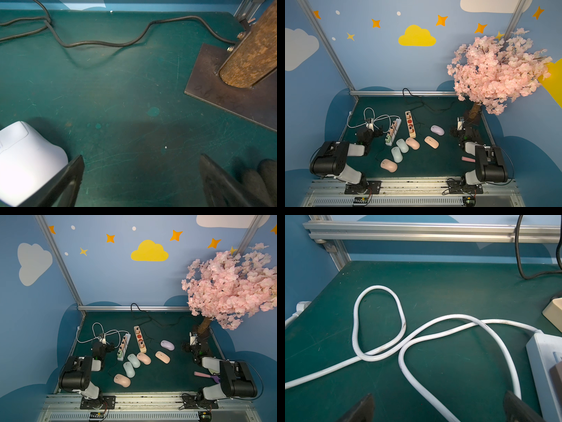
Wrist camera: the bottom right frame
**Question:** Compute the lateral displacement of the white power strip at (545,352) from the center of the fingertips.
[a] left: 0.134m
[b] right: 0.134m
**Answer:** [b]

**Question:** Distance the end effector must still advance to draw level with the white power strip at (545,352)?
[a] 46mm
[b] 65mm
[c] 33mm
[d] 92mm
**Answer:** [b]

